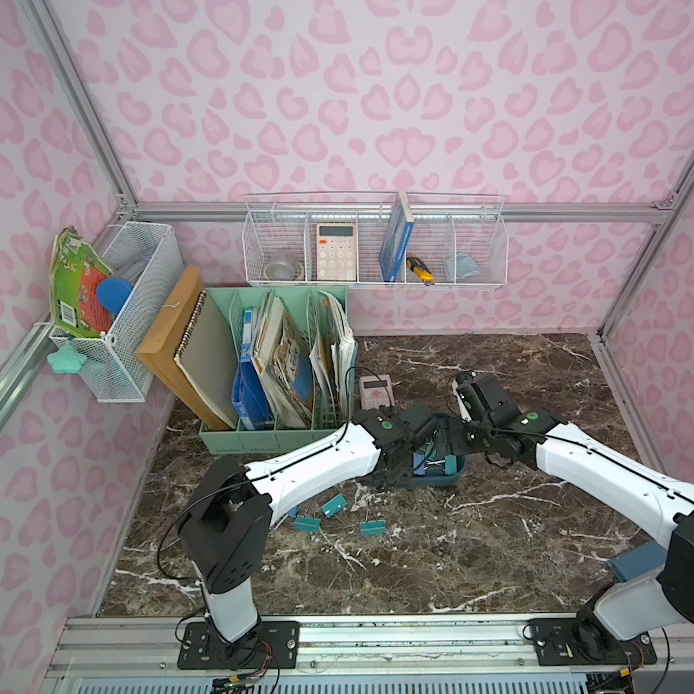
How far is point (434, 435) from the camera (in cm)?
70.5
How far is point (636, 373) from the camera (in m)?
1.153
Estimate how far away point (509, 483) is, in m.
0.943
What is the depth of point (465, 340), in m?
1.220
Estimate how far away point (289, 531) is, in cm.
88.0
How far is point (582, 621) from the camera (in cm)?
68.4
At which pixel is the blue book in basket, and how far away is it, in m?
(400, 225), 0.869 m
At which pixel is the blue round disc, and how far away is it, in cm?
(112, 293), 77.1 cm
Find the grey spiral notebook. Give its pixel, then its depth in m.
(209, 362), 0.866 m
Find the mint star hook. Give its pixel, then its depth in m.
(67, 358), 0.640 m
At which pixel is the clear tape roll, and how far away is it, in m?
(277, 268), 0.978 m
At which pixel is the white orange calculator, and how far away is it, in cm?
(336, 243), 95.5 cm
